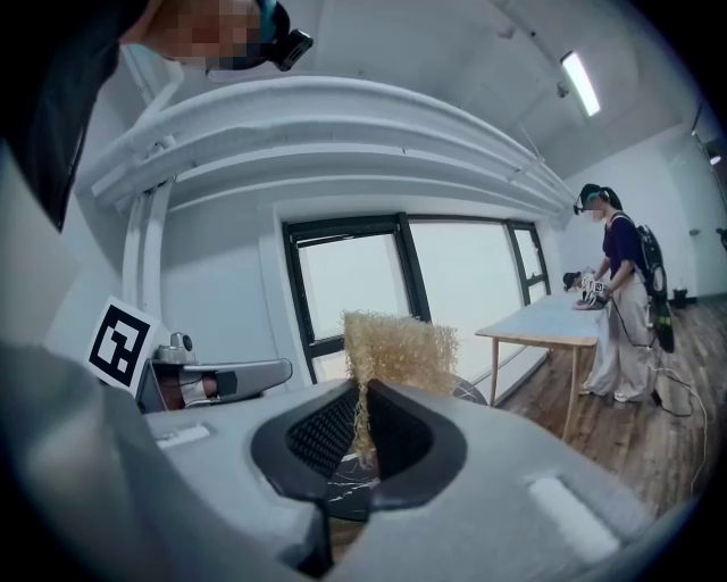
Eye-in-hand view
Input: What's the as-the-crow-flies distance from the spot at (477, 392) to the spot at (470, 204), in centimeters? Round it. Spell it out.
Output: One hundred fifty-six centimetres.
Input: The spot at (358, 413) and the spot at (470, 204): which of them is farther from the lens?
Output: The spot at (470, 204).
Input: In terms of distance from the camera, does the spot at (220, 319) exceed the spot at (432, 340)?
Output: Yep.
